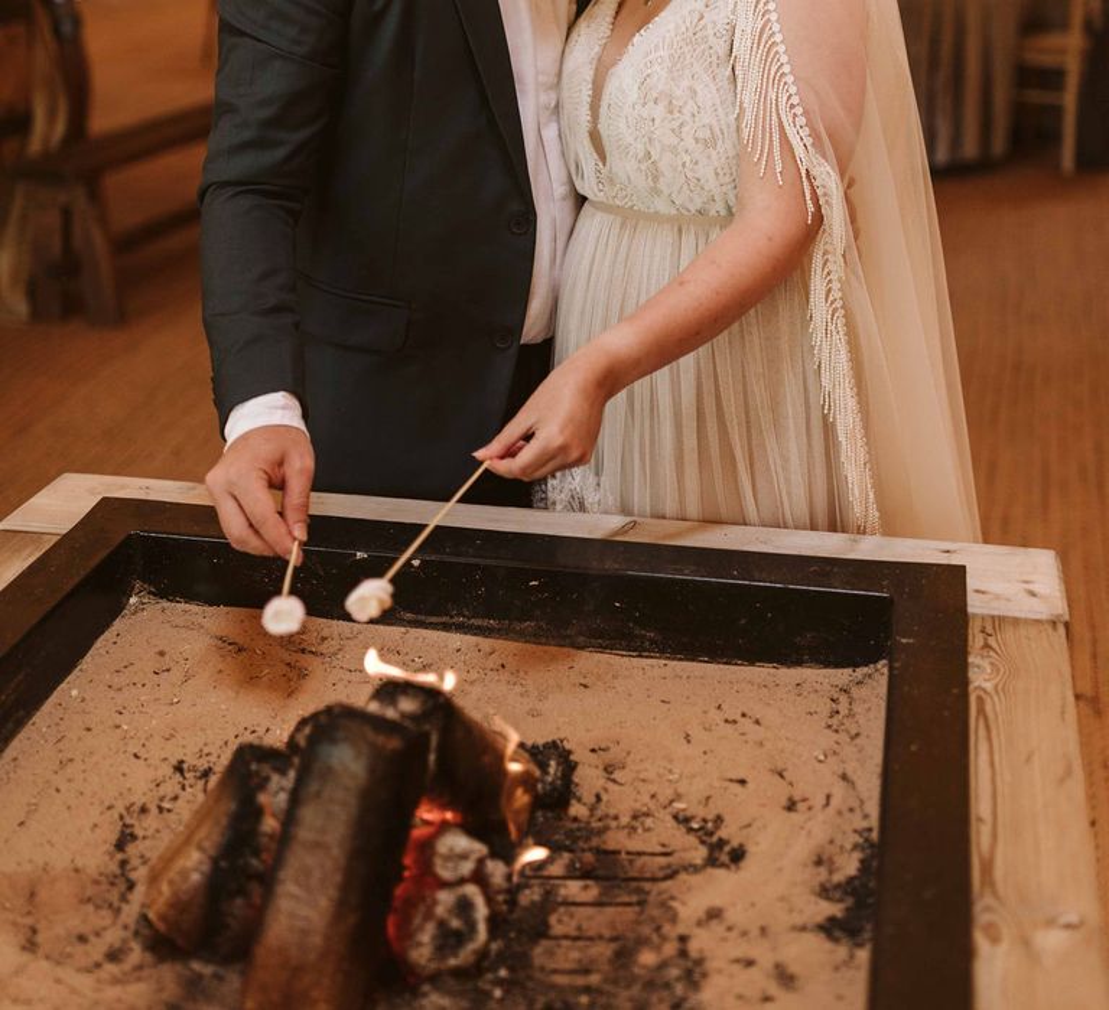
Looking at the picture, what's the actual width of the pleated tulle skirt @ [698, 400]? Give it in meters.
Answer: 0.43 m
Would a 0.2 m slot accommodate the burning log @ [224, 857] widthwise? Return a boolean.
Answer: true
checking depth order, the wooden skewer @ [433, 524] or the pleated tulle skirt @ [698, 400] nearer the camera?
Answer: the wooden skewer
